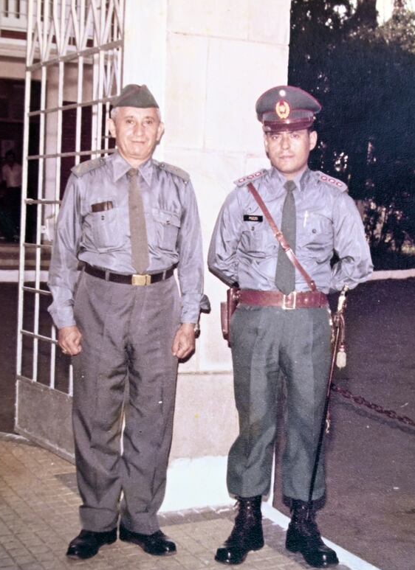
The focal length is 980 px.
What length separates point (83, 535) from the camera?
463 centimetres

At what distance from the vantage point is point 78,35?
5900mm

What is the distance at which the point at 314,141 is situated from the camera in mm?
4687

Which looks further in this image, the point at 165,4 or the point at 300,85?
the point at 300,85

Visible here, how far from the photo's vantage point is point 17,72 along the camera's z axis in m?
21.6

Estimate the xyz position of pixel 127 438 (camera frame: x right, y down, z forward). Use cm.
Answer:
(-39, 74, 473)

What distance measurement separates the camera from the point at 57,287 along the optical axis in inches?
183

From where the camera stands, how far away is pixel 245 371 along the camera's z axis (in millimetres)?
4688

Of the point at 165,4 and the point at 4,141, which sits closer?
the point at 165,4

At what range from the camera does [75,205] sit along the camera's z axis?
15.3 feet

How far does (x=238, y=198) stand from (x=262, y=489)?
1.41m

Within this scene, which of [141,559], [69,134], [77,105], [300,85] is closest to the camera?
[141,559]

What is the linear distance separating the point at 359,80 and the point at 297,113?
19.2 metres

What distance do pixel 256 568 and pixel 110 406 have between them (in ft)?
3.33

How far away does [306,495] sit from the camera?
15.4ft

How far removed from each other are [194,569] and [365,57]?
20.3 metres

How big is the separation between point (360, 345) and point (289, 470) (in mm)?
7642

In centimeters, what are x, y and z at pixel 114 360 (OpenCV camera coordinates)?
(-44, 36, 462)

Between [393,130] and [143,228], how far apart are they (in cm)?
2086

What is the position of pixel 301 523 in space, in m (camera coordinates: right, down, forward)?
(0.45, 1.14, 4.68)

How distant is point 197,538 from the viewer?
193 inches

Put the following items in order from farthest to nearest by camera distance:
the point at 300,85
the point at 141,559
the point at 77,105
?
the point at 300,85 → the point at 77,105 → the point at 141,559

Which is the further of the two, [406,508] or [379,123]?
[379,123]
